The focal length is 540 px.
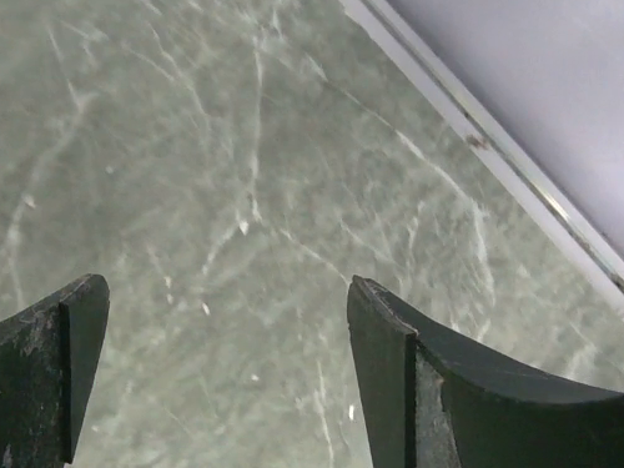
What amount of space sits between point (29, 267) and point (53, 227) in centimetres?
4.0

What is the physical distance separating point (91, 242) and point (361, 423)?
0.267 m

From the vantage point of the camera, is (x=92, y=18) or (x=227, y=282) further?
(x=92, y=18)

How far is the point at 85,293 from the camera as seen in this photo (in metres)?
0.126

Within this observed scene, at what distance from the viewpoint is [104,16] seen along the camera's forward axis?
50.3 cm

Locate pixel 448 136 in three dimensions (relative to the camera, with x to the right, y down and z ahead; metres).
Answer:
(0.115, -0.083, 0.478)

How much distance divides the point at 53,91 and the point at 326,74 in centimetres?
25.7

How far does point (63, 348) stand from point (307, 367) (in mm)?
333

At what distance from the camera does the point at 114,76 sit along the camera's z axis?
488mm

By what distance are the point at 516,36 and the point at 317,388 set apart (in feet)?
1.033

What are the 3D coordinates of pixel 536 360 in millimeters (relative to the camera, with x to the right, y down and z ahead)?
(169, 96, 435)

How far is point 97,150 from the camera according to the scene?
0.471 m

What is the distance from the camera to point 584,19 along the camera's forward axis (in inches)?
14.81

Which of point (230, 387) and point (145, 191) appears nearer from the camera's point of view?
point (230, 387)

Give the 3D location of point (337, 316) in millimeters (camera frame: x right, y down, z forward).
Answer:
(19, 66, 440)

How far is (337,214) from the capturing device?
46.0cm

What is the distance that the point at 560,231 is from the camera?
0.465m

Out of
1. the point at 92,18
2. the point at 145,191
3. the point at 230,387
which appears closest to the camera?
the point at 230,387

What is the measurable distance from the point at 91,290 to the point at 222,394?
1.027 feet

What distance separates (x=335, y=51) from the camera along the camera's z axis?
49.6 cm

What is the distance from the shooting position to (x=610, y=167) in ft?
1.459

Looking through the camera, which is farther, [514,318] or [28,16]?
[28,16]

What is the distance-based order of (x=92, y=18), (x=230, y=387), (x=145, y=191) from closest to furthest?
(x=230, y=387), (x=145, y=191), (x=92, y=18)
